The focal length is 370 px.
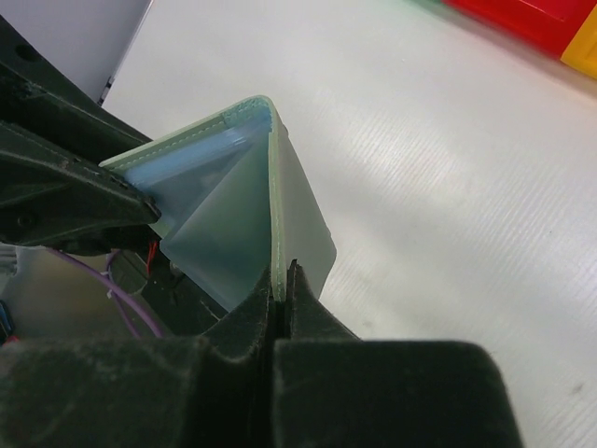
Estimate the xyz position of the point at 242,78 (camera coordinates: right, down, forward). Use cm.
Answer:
(-7.5, -19.0, 47.0)

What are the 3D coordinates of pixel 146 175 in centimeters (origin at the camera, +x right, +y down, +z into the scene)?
(-6.3, -2.1, 15.0)

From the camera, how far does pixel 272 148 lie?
136 mm

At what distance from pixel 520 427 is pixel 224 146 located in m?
0.327

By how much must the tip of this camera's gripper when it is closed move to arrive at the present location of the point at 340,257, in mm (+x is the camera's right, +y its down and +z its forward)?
(47, 13, 236)

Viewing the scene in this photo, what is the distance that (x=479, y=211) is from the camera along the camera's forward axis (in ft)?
1.078

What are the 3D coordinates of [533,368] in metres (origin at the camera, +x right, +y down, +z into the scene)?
(0.191, 0.117, 0.298)

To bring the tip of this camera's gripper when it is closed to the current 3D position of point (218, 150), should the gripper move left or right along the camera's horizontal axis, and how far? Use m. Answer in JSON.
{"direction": "left", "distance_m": 0.027}

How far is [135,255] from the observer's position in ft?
1.728

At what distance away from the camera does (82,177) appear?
143 mm

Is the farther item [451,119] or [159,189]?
[451,119]

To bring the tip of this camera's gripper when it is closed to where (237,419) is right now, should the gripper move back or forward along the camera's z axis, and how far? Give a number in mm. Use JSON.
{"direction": "back", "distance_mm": 93}

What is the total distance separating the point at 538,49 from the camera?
1.008 ft

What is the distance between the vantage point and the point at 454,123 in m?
0.346

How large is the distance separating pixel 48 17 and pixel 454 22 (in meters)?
0.568

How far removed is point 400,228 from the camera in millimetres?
360

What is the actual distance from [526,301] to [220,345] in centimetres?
31.3

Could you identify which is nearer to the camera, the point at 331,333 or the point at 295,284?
the point at 331,333

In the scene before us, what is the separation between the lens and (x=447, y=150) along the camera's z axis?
347 mm

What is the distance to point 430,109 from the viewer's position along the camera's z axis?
0.358 meters

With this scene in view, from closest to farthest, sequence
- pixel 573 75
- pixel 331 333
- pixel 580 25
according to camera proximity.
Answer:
pixel 331 333, pixel 580 25, pixel 573 75

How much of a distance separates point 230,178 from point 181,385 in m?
0.127

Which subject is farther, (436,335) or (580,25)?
(436,335)

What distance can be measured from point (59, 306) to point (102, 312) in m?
0.111

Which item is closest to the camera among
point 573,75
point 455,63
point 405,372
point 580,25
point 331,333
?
point 405,372

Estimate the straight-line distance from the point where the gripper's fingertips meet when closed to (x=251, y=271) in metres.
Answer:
0.037

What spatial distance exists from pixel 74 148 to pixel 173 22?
0.474 m
